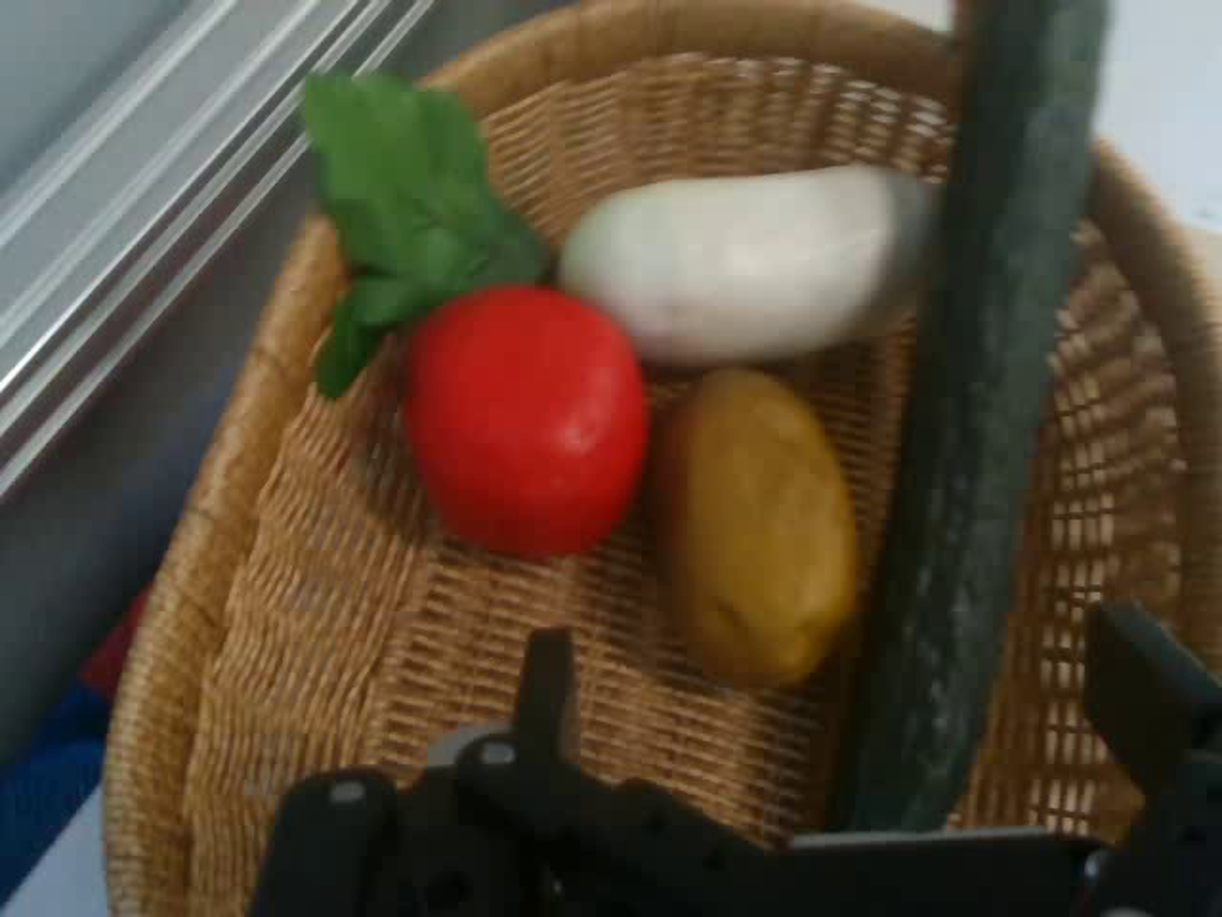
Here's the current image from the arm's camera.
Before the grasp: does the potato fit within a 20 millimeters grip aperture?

nope

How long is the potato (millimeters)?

89 millimeters

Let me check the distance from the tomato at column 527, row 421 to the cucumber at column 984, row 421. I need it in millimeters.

120 millimeters

